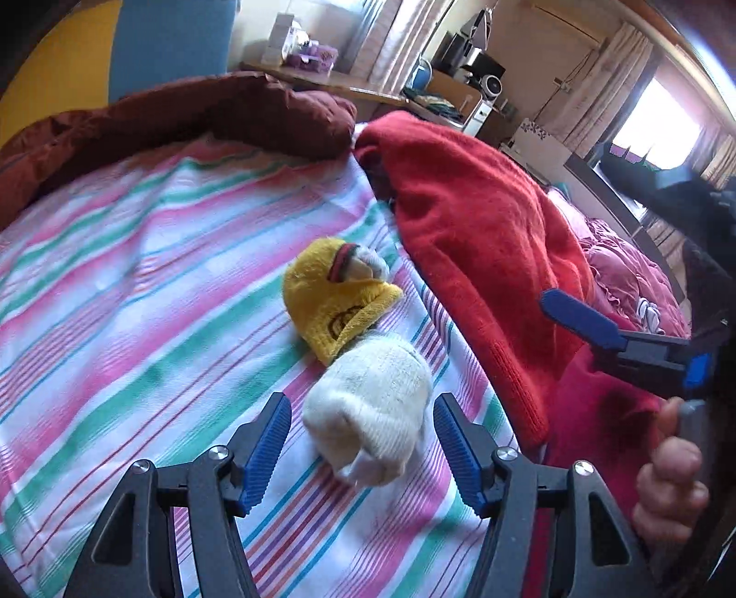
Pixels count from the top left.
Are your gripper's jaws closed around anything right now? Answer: No, your jaws are open and not holding anything.
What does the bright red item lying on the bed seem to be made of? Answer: It seems to be made of a soft, fuzzy fabric, like fleece or wool.
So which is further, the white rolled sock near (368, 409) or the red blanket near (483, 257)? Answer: The red blanket.
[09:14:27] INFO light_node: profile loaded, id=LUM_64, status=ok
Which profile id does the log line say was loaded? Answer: The log line gives the profile id as LUM_64.
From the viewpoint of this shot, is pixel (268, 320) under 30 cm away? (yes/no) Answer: Yes.
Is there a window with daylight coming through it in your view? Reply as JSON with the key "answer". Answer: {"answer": "yes"}
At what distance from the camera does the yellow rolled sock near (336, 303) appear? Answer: 16.0 cm.
